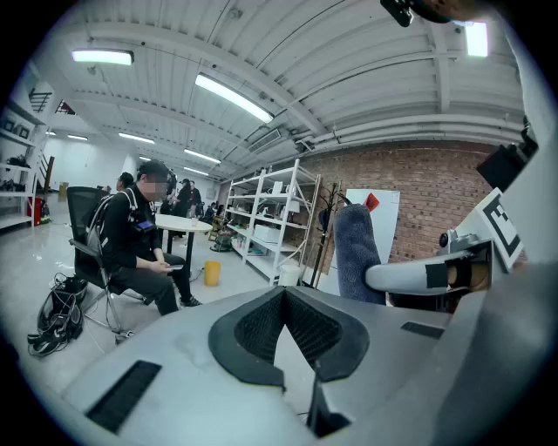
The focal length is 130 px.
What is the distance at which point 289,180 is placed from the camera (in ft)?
8.29

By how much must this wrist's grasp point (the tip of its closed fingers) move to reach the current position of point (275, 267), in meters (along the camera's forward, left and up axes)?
(1.778, 0.120, -0.607)

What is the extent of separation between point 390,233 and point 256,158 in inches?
160.95

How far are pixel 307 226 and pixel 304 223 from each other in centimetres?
19.1

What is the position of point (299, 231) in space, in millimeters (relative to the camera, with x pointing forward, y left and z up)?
(2507, -320, -157)

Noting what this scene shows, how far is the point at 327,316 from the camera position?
0.06 meters

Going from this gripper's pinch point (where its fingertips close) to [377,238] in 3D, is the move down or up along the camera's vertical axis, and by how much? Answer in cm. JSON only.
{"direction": "down", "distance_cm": 8.2}

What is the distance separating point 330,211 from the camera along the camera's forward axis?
181.8cm

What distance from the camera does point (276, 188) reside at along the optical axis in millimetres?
2229

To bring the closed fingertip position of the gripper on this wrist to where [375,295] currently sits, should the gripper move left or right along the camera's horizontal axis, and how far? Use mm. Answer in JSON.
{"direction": "right", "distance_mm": 83}

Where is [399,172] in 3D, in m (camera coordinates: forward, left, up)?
(1.364, -1.560, 0.672)

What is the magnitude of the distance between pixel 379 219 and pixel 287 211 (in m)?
1.17

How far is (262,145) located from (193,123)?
169.8 cm

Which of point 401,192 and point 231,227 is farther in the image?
point 231,227

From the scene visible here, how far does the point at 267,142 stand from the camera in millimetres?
2525

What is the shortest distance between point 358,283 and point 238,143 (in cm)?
371.9

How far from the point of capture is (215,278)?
1.56 m

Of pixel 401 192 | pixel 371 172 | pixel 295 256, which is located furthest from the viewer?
pixel 295 256

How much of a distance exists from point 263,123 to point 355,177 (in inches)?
80.62

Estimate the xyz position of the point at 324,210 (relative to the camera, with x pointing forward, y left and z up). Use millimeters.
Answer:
(1867, -609, 185)

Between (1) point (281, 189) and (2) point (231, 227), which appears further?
(2) point (231, 227)

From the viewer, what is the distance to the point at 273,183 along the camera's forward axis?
2.86m

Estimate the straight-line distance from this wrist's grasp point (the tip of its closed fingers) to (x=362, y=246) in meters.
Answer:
0.08

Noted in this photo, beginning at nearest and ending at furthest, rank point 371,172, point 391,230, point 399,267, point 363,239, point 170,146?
point 399,267
point 363,239
point 391,230
point 371,172
point 170,146

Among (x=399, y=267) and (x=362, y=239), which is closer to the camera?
(x=399, y=267)

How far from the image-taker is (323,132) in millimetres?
2075

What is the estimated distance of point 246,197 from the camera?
300.5 centimetres
